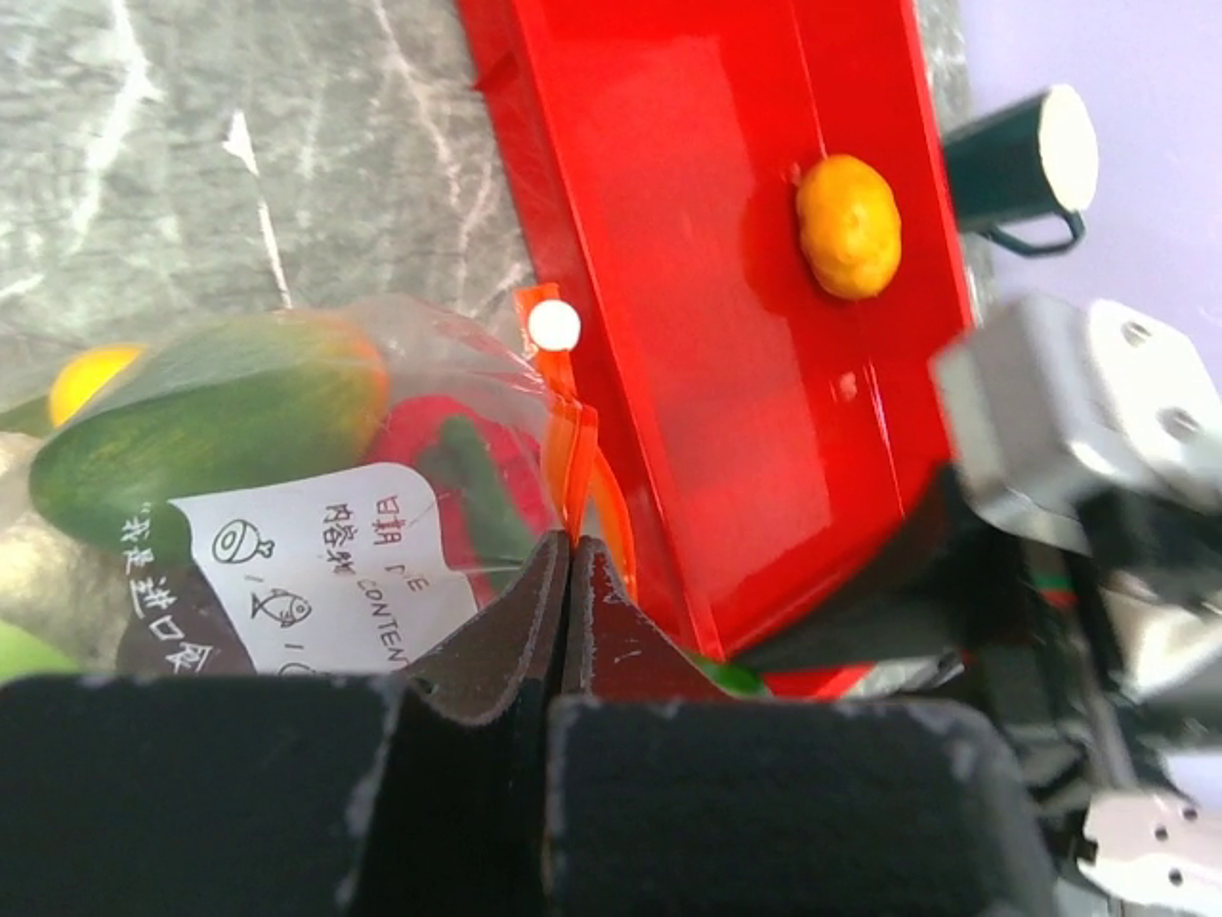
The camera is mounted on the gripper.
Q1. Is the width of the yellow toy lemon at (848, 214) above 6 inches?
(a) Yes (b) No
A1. (b) No

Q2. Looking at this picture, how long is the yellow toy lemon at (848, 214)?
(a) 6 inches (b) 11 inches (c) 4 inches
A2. (c) 4 inches

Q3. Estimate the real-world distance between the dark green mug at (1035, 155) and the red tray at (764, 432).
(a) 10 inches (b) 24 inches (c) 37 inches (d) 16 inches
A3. (a) 10 inches

